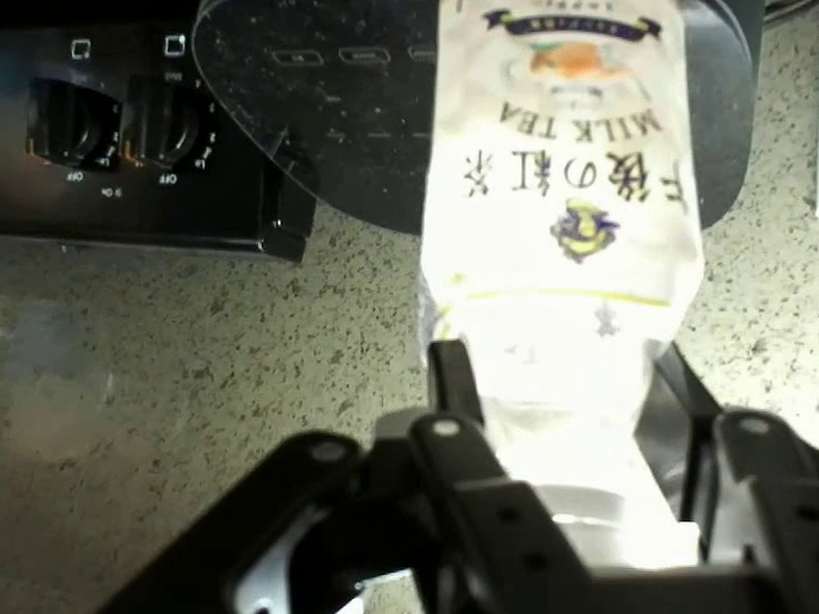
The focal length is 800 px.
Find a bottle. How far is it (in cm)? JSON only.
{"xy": [561, 207], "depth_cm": 16.4}
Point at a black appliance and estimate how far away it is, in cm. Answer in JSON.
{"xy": [318, 8], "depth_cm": 31.7}
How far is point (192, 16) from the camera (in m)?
0.509
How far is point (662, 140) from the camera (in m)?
0.169
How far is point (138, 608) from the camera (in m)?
0.088
